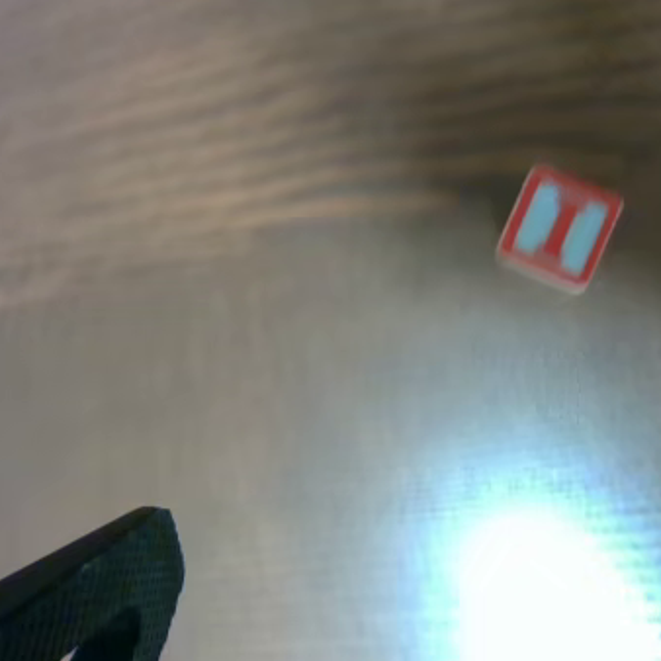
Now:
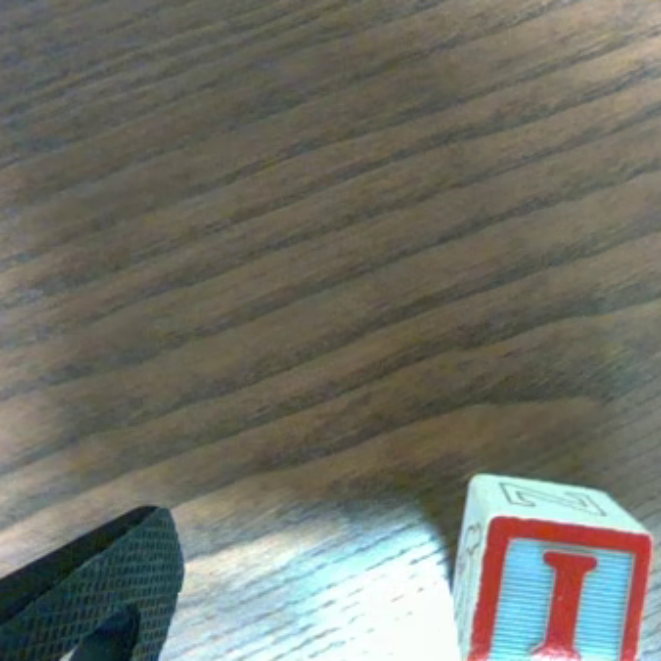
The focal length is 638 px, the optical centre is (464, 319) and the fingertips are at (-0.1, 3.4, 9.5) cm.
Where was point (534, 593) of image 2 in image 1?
[546, 217]
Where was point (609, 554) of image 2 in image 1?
[594, 202]
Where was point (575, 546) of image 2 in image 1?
[576, 195]
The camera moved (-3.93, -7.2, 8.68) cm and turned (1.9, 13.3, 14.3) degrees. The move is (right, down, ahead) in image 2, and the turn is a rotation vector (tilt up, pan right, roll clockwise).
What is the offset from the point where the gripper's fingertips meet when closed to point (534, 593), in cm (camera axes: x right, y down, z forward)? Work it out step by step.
Same point in image 1: (546, 217)
Lens distortion: small
With the camera's turn undone = (546, 217) rotated by (-1.9, -13.3, -14.3) degrees = (374, 240)
Parallax in y = 240 − 593 = -353 px
Pixels from centre = 240 − 319 = -79 px
Depth = (focal length × move down − pixels from centre × move ahead) ÷ parallax = (638 × (-7.2) − (-79) × 8.68) ÷ (-353) = (-4593.6 − (-685.72)) ÷ (-353) = -3907.88 ÷ (-353) = 11.1 cm
Right of the camera = (x − centre x) × depth ÷ focal length = (534 − 464) × 11.1 ÷ 638 = 1.2 cm
Down from the camera = (y − centre y) × depth ÷ focal length = (593 − 319) × 11.1 ÷ 638 = 4.8 cm
Offset = (right, down, depth) − fingertips = (1.2, 4.8, 11.1) − (-0.1, 3.4, 9.5) = (1.3, 1.4, 1.6) cm
Is that point where the fingertips would close? no
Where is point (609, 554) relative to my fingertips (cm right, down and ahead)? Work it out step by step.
Same point in image 1: (594, 202)
Lens distortion: small
With the camera's turn undone = (594, 202) rotated by (-1.9, -13.3, -14.3) degrees = (416, 216)
Parallax in y = 216 − 554 = -338 px
Pixels from centre = 216 − 319 = -103 px
Depth = (focal length × move down − pixels from centre × move ahead) ÷ parallax = (638 × (-7.2) − (-103) × 8.68) ÷ (-338) = (-4593.6 − (-894.04)) ÷ (-338) = -3699.56 ÷ (-338) = 10.9 cm
Right of the camera = (x − centre x) × depth ÷ focal length = (609 − 464) × 10.9 ÷ 638 = 2.5 cm
Down from the camera = (y − centre y) × depth ÷ focal length = (554 − 319) × 10.9 ÷ 638 = 4.0 cm
Offset = (right, down, depth) − fingertips = (2.5, 4.0, 10.9) − (-0.1, 3.4, 9.5) = (2.6, 0.6, 1.4) cm
Is that point where the fingertips would close? maybe
